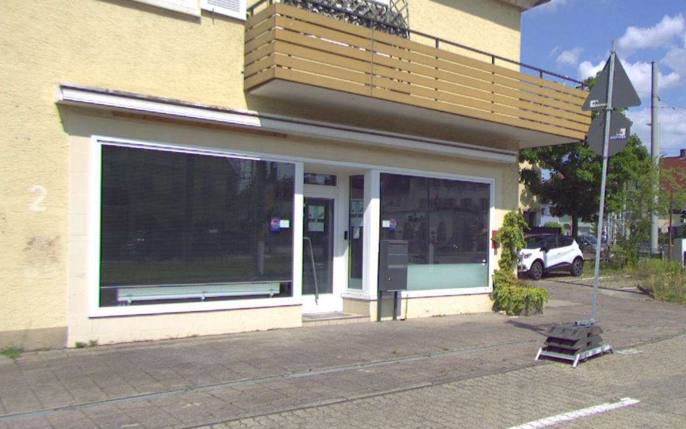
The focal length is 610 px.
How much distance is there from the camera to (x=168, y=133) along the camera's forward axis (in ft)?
28.7

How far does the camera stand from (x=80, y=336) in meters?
8.15

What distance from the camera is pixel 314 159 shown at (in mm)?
9913

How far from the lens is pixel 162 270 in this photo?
343 inches

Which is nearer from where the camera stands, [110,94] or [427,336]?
[110,94]

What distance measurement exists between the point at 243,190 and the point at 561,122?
6.32m

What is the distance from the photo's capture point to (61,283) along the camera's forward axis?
317 inches

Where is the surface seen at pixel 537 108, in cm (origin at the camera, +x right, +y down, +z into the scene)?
(367, -192, 1126)

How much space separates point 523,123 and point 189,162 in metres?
5.88

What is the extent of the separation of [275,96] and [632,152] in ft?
65.0

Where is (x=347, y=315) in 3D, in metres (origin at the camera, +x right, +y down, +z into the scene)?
(0.08, 1.62, 10.33)

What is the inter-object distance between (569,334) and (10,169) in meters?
6.86

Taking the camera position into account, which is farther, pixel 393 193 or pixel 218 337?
pixel 393 193

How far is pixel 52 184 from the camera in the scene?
8044 millimetres

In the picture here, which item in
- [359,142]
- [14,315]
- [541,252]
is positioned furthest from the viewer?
[541,252]

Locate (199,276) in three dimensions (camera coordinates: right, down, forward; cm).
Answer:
(-198, 85, 899)

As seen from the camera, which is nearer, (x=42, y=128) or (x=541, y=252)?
(x=42, y=128)

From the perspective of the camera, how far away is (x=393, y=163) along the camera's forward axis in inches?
423

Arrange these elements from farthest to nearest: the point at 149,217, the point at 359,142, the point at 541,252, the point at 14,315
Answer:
the point at 541,252 → the point at 359,142 → the point at 149,217 → the point at 14,315

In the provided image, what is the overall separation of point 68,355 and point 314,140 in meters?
4.51

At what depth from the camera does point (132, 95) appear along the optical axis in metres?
8.31

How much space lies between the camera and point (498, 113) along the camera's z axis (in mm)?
12118

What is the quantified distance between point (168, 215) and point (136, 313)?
1.31 m
